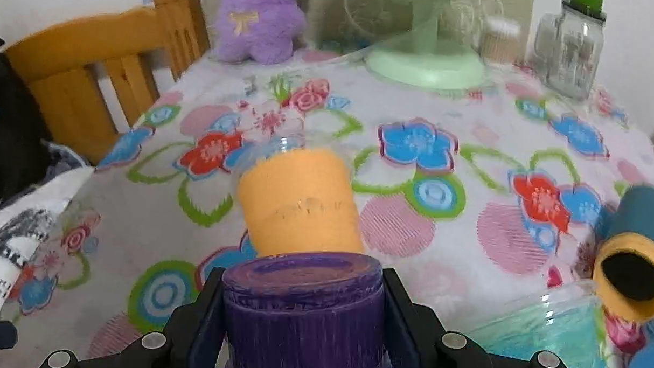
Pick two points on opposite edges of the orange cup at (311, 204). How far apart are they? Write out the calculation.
Actual span: about 5.9 cm
Edges: (244, 218), (352, 196)
Span in the image = sqrt((352 - 244)^2 + (218 - 196)^2) = 110 px
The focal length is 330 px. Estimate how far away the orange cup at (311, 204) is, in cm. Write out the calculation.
Depth = focal length * actual span / span in the image = 330 * 5.9 / 110 = 17.7 cm
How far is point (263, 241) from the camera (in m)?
0.17
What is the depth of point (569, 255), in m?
0.18
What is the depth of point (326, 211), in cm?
16.2
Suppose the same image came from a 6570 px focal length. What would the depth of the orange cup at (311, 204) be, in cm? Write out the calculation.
Depth = focal length * actual span / span in the image = 6570 * 5.9 / 110 = 352.4 cm
